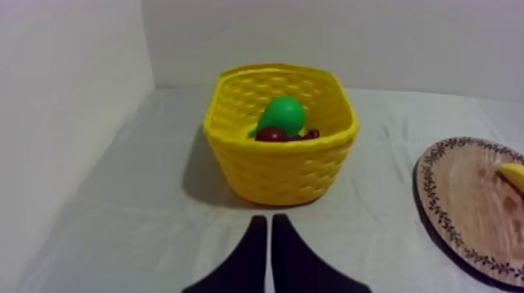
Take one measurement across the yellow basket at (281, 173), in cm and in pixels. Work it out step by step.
Real size: about 17.1 cm
Opposite edges: (204, 122), (349, 146)
Apparent size = sqrt((349 - 204)^2 + (146 - 122)^2) = 147 px
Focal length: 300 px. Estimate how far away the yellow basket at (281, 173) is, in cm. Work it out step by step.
Distance = focal length * real size / apparent size = 300 * 17.1 / 147 = 34.9 cm
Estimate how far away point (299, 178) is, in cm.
34.5
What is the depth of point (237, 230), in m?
0.359
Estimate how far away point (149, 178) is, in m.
0.448
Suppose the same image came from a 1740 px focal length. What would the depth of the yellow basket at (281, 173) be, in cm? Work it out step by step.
Distance = focal length * real size / apparent size = 1740 * 17.1 / 147 = 202.4 cm
